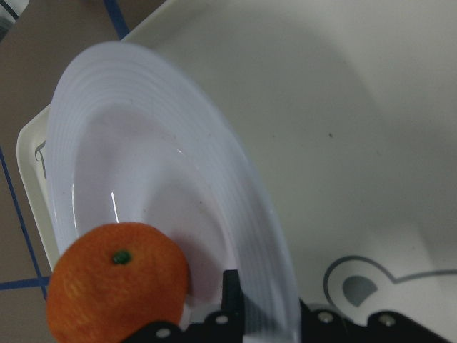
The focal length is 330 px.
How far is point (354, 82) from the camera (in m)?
0.142
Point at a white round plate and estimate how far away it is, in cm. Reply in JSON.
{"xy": [141, 149], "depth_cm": 19.9}
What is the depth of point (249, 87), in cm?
17.1
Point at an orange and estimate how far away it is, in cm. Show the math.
Pixel: (119, 280)
Edges: (50, 282), (188, 282)
Apparent size = 188 − 50 = 138 px
Physical size ≈ 7.1 cm
Depth = focal length × physical size ÷ apparent size = 330 × 7.1 ÷ 138 = 17.0 cm
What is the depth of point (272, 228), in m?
0.111
